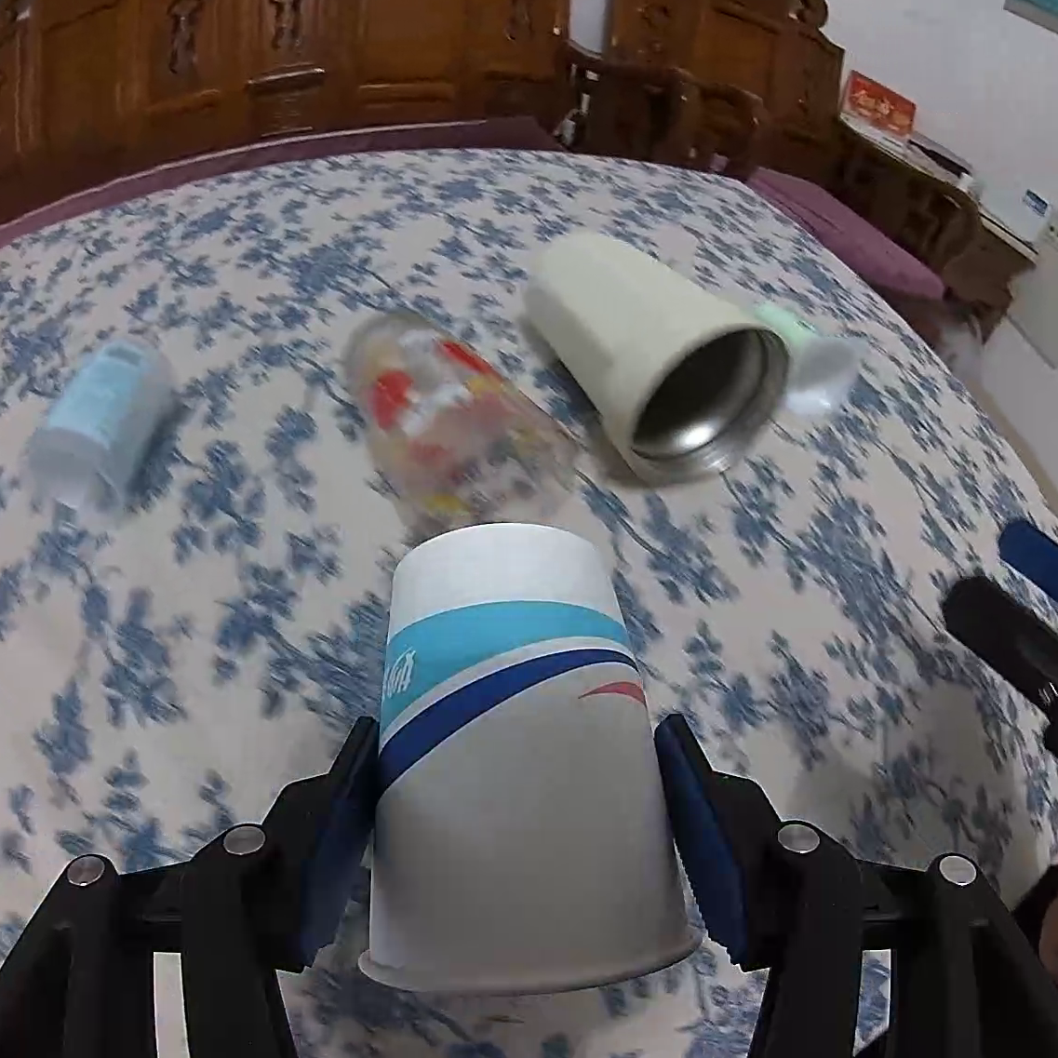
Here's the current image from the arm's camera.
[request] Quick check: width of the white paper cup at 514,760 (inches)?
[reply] I'd say 2.0 inches.
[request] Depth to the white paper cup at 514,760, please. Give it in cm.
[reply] Around 8.9 centimetres.
